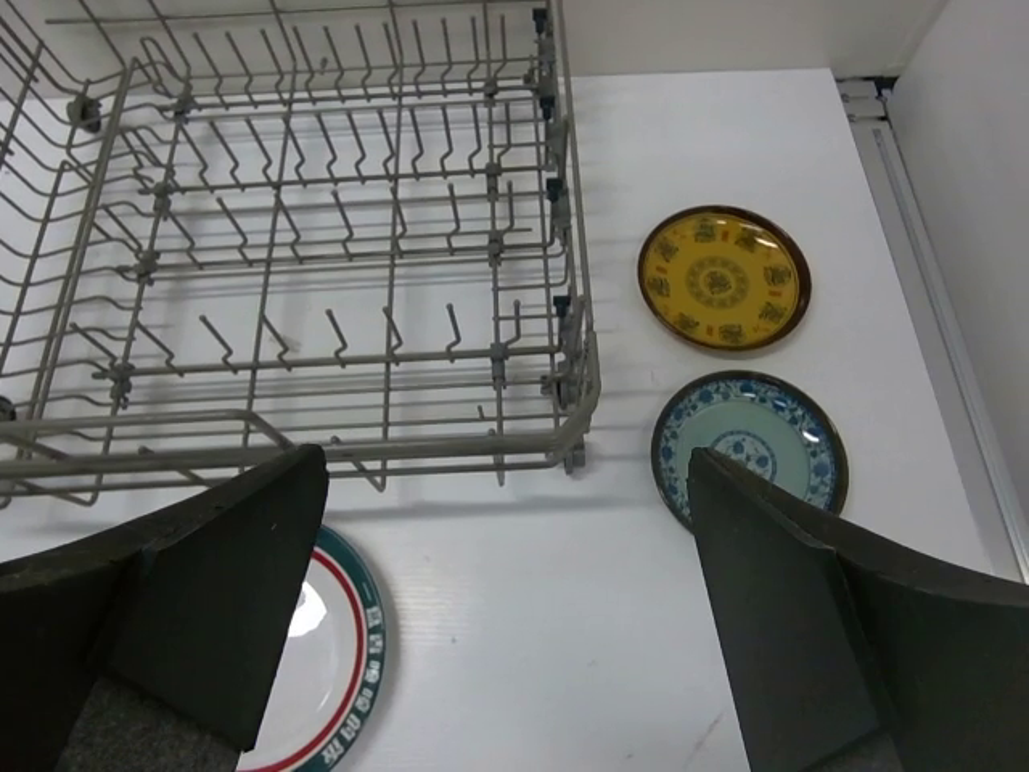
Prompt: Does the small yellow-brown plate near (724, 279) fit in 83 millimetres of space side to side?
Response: no

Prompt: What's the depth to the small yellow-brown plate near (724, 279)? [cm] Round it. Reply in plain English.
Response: In this image, the depth of the small yellow-brown plate near (724, 279) is roughly 57 centimetres.

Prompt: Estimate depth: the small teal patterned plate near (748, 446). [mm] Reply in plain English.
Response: Looking through the camera, the small teal patterned plate near (748, 446) is about 505 millimetres away.

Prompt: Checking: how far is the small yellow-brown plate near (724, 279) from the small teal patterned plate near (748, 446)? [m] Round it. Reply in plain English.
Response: From the small yellow-brown plate near (724, 279) to the small teal patterned plate near (748, 446) it is 0.16 metres.

